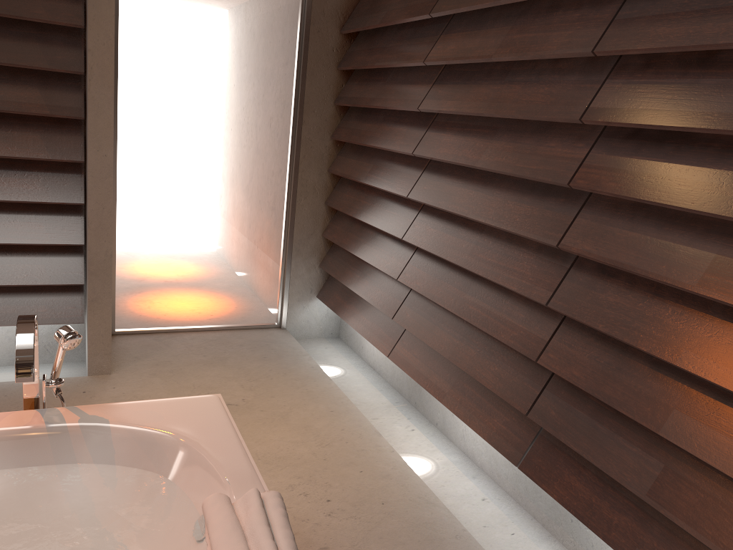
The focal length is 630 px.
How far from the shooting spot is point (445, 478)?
2.52 metres

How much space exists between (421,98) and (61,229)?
67.9 inches

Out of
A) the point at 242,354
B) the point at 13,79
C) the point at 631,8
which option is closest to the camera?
the point at 631,8

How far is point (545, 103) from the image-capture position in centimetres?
202

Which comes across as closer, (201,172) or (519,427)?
(519,427)

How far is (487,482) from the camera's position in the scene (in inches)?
99.3

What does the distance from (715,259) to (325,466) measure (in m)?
1.51

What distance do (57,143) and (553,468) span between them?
7.94ft

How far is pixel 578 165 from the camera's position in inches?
75.1

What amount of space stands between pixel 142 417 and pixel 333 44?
8.31 feet

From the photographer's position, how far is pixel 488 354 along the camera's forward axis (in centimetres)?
235

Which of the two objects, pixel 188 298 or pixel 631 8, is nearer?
pixel 631 8

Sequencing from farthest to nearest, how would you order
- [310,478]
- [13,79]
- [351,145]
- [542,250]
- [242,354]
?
[351,145] > [242,354] > [13,79] > [310,478] > [542,250]

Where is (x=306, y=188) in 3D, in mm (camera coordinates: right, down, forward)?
(-343, -495, 3642)

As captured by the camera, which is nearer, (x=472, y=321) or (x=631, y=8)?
(x=631, y=8)

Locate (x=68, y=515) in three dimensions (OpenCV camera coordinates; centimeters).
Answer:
(-62, 50, 131)

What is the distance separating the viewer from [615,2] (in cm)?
184

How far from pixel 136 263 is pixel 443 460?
6.27 ft

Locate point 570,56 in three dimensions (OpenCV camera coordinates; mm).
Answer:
(613, -656, 1903)

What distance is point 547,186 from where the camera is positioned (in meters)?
2.11

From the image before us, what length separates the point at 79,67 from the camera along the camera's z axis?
2.73m

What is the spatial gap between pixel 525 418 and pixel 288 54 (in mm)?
2304

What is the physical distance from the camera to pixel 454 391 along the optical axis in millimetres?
2530
